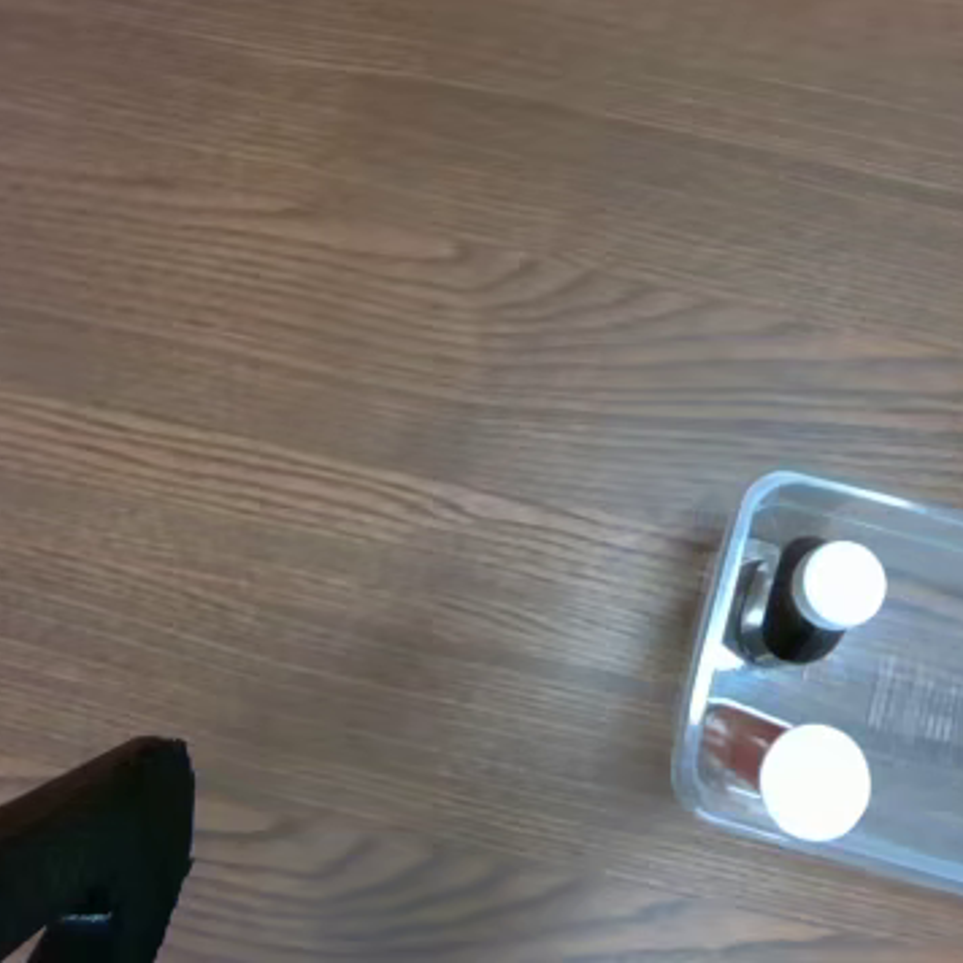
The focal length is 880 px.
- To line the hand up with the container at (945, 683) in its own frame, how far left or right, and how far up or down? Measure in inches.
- right 6.3 in, down 7.9 in
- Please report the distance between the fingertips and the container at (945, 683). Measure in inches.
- 14.4 in
